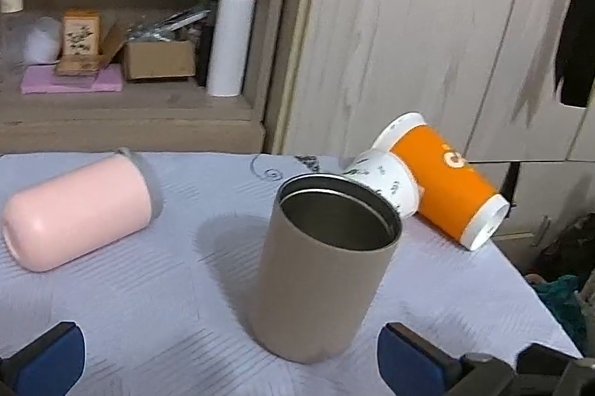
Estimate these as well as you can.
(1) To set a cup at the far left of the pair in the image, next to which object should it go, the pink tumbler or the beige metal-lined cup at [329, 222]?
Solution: the pink tumbler
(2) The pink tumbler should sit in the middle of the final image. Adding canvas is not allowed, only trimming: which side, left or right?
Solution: right
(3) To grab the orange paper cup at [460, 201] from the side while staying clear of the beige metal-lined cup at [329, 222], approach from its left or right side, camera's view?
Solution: right
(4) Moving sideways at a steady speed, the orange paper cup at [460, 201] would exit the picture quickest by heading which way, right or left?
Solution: right
